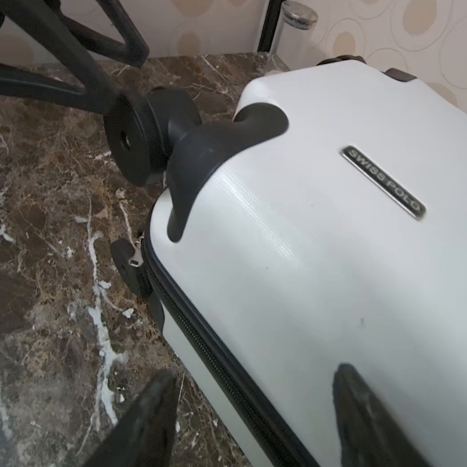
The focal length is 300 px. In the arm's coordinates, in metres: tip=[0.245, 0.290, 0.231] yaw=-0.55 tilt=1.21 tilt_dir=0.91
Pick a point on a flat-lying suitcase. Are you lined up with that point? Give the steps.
Flat-lying suitcase: at (358, 233)
Where the gripper would land if lowered straight down: (184, 453)
Gap right in the image ≈ 0.045 m
Gap up in the image ≈ 0.058 m
Image right, in the arm's axes = (cos(yaw), sin(yaw)) = (cos(-0.55), sin(-0.55)) = (0.853, -0.523)
Image up, in the arm's axes = (-sin(yaw), cos(yaw)) = (0.523, 0.853)
Move = gap right × image right + gap up × image up = 0.045 × (0.853, -0.523) + 0.058 × (0.523, 0.853) = (0.069, 0.026) m
New position = tip + move = (0.245, 0.290) + (0.069, 0.026) = (0.314, 0.316) m
Distance to move = √(0.069² + 0.026²) = 0.074 m
Lined up (within 0.02 m)? 0.074 ≥ 0.02, so no
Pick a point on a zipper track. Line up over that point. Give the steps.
Zipper track: at (287, 461)
Where the gripper would land if lowered straight down: (184, 453)
Gap right in the image ≈ 0.043 m
Gap up in the image ≈ -0.011 m
Image right, in the arm's axes = (cos(yaw), sin(yaw)) = (cos(-0.55), sin(-0.55)) = (0.853, -0.523)
Image up, in the arm's axes = (-sin(yaw), cos(yaw)) = (0.523, 0.853)
Move = gap right × image right + gap up × image up = 0.043 × (0.853, -0.523) + (-0.011) × (0.523, 0.853) = (0.031, -0.032) m
New position = tip + move = (0.245, 0.290) + (0.031, -0.032) = (0.276, 0.258) m
Distance to move = √(0.031² + (-0.032)²) = 0.045 m
Lined up before moving (within 0.02 m)? 0.045 ≥ 0.02, so no
